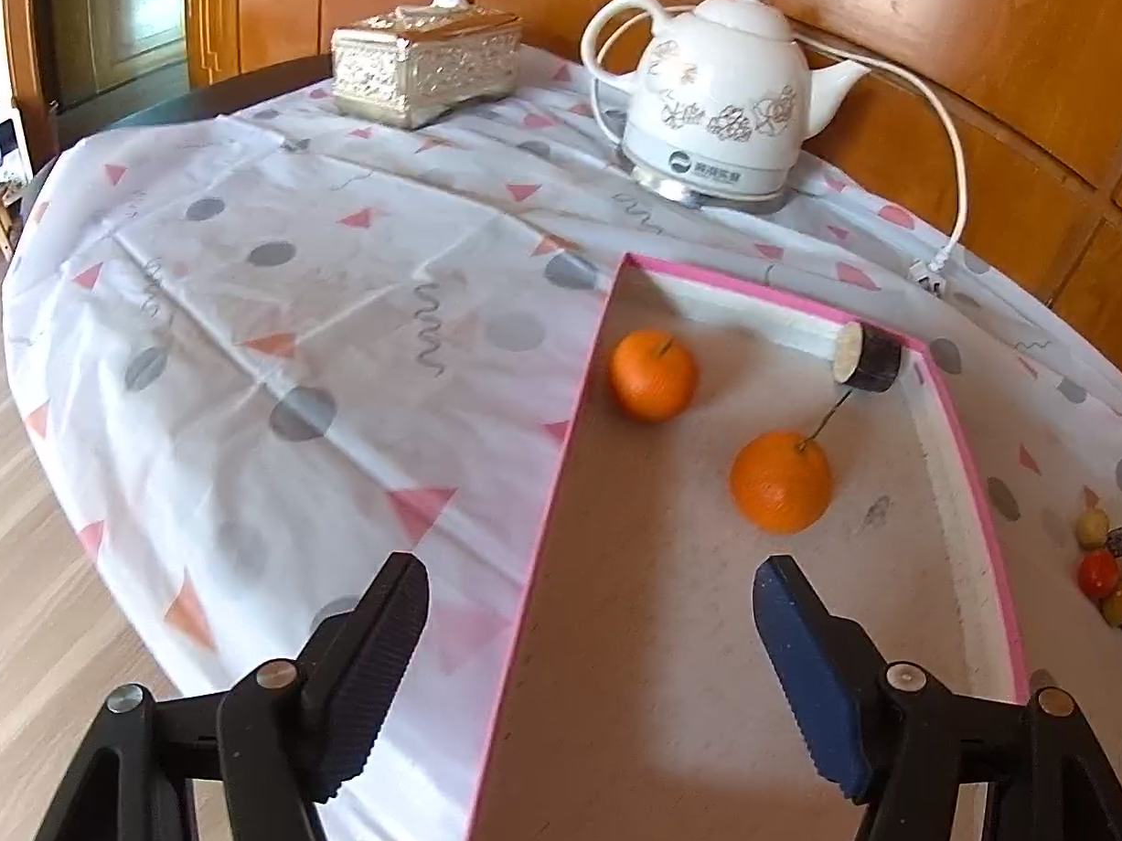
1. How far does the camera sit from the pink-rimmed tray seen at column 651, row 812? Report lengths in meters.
0.135 m.
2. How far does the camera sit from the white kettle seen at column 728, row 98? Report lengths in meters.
0.353 m.
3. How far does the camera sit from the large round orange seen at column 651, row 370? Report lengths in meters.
0.225 m.
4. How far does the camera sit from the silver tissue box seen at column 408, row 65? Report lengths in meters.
0.402 m.
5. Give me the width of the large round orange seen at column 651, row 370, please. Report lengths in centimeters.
3.8 cm.
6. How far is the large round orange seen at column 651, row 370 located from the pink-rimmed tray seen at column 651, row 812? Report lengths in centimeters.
16.2 cm.
